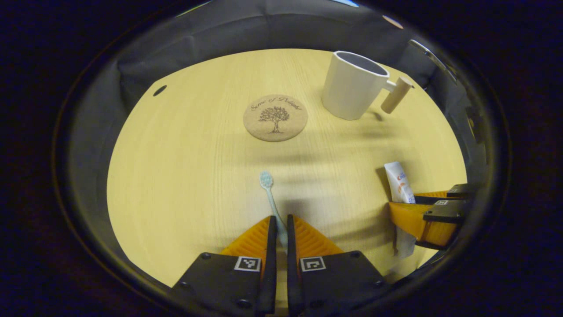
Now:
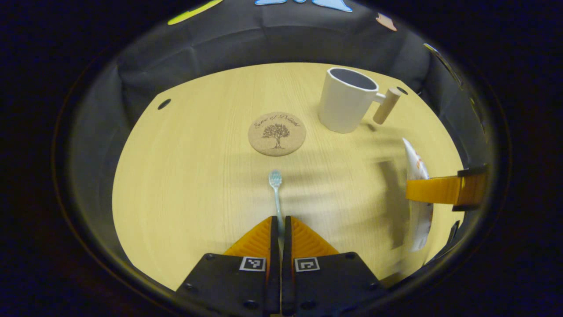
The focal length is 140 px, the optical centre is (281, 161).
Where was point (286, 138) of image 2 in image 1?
[285, 122]
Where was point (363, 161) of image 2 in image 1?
[369, 151]
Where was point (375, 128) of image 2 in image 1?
[382, 118]
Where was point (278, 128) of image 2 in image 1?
[277, 111]
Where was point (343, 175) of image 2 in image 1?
[347, 164]
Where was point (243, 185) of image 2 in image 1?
[235, 172]
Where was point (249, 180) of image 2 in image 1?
[243, 167]
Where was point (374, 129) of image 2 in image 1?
[381, 119]
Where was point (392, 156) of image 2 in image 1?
[399, 149]
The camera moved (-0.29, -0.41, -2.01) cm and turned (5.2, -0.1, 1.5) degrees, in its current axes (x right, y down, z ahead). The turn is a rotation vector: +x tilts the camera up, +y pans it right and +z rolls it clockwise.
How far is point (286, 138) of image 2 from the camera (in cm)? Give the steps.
In image 1: (285, 122)
Lens distortion: too large to triangulate
Depth by eye ≈ 21.3 cm
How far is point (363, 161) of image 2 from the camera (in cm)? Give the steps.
In image 1: (369, 151)
Lens distortion: too large to triangulate
Depth by eye ≈ 20.0 cm
